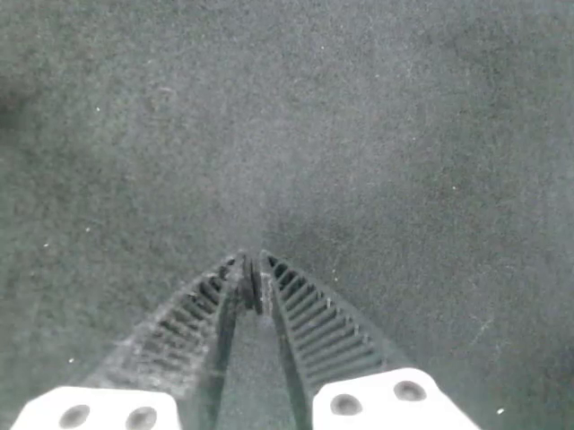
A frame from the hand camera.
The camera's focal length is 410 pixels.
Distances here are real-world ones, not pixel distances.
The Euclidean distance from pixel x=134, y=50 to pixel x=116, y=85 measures 1.4 centimeters.
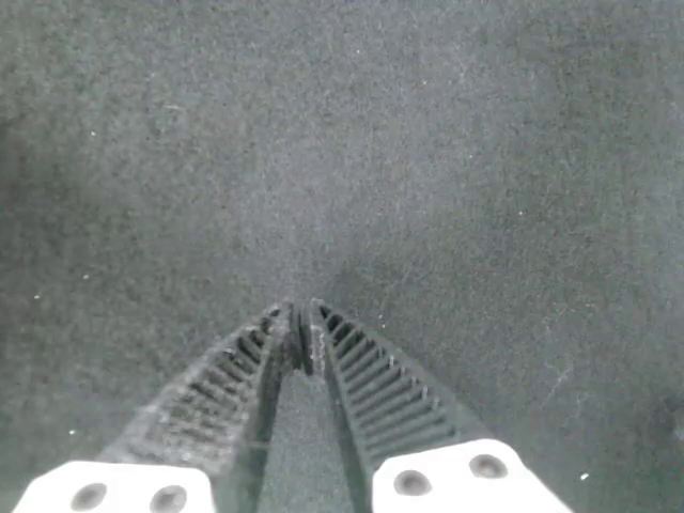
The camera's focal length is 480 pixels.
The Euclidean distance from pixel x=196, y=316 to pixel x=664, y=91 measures 16.4 centimeters.
